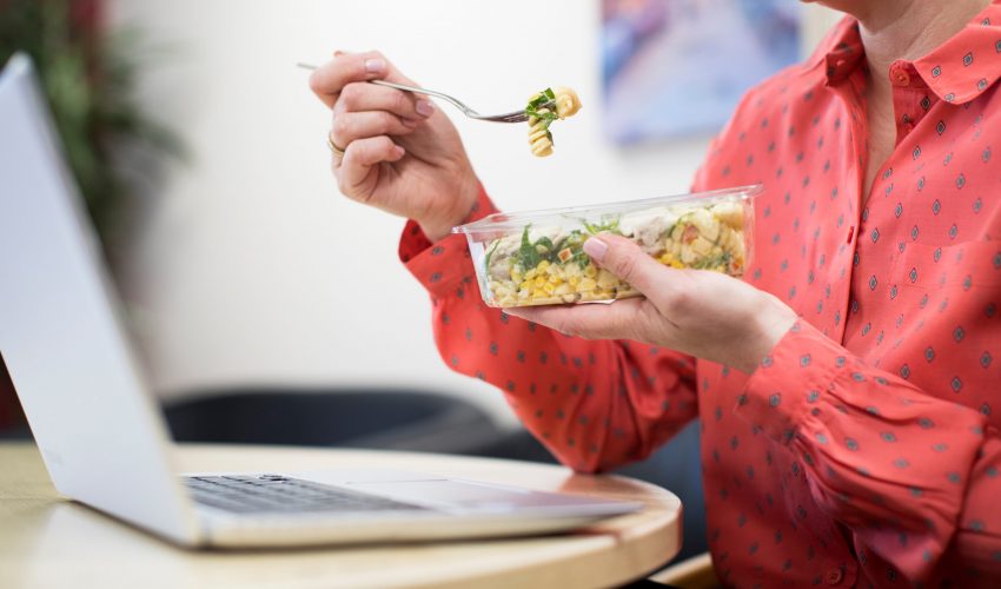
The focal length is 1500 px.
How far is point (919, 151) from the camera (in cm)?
93.9
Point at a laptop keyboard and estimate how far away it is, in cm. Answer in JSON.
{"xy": [283, 496], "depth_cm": 75.2}
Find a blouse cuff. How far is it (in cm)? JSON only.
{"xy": [791, 381], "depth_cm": 81.9}
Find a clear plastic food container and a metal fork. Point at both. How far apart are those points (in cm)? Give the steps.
Clear plastic food container: pixel (563, 235), depth ≈ 85.0 cm
Metal fork: pixel (451, 100), depth ≈ 97.6 cm
Gap in the image plane ≈ 11.4 cm
Depth gap = 97.6 − 85.0 = 12.6 cm
Distance = √(gap in the image plane² + depth gap²) = √(11.4² + 12.6²) = 17.0 cm
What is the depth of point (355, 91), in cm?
97.4
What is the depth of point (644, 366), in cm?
110.6
